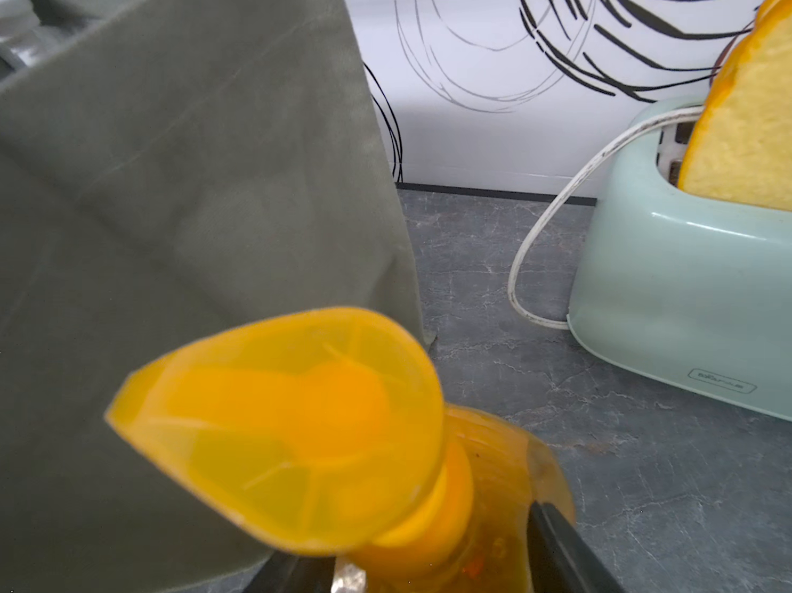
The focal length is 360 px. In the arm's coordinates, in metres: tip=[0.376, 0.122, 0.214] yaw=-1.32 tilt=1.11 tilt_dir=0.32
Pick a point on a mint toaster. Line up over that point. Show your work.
Mint toaster: pixel (759, 309)
Spot straight below the gripper: (471, 575)
Offset right in the picture ≈ 0.177 m
Offset up in the picture ≈ 0.112 m
Picture right, in the arm's axes = (cos(yaw), sin(yaw)) = (cos(-1.32), sin(-1.32)) = (0.248, -0.969)
Picture up, in the arm's axes = (-sin(yaw), cos(yaw)) = (0.969, 0.248)
Move = offset right × picture right + offset up × picture up = 0.177 × (0.248, -0.969) + 0.112 × (0.969, 0.248) = (0.152, -0.144) m
New position = tip + move = (0.376, 0.122) + (0.152, -0.144) = (0.528, -0.022) m
Length of the move = √(0.152² + (-0.144)²) = 0.209 m
Lined up already (within 0.02 m)? 0.209 ≥ 0.02, so no
